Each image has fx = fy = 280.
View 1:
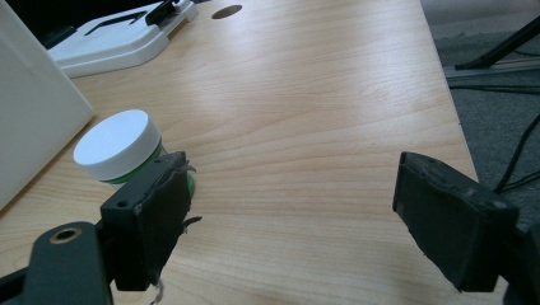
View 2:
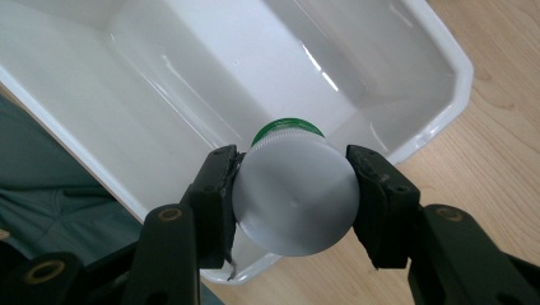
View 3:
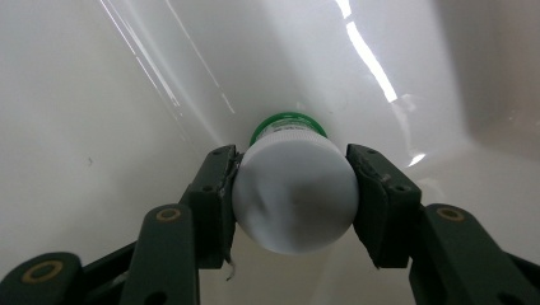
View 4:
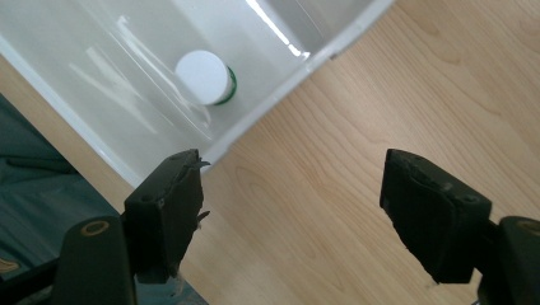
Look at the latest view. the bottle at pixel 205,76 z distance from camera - 209 mm
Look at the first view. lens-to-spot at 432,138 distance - 150 mm
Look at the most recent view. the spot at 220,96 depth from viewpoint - 210 mm
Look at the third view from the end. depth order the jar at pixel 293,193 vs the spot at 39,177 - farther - the spot at 39,177
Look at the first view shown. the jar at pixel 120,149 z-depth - 127 mm
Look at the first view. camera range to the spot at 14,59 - 211 mm
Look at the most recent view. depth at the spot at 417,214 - 79 mm
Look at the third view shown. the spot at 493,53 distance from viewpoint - 122 mm
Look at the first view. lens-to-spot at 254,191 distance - 158 mm
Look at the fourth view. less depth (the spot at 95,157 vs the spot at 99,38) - the spot at 99,38
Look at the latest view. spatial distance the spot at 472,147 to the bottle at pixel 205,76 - 255 mm
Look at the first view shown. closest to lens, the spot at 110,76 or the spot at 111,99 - the spot at 111,99
